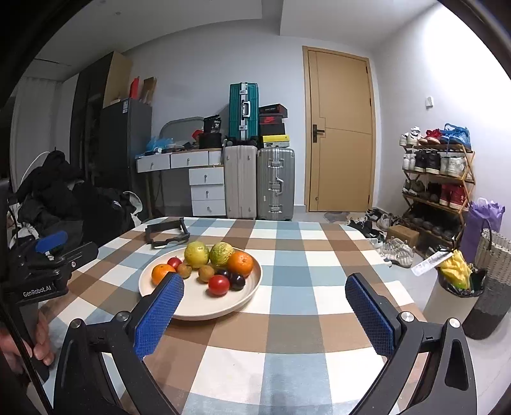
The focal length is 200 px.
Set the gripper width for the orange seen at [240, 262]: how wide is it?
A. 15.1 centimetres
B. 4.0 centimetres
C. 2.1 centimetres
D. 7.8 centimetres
B
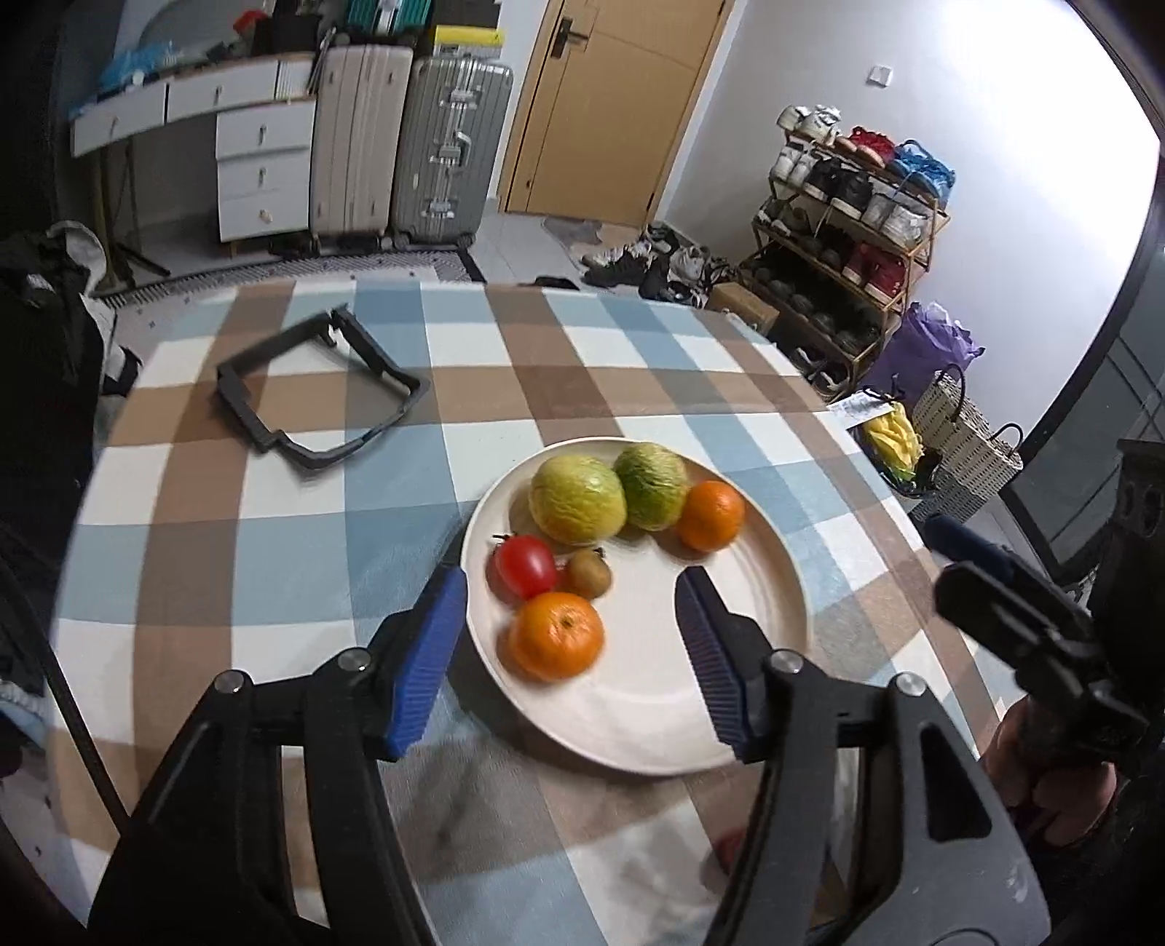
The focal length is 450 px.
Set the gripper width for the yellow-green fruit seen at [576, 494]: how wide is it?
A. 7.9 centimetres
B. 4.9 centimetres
B
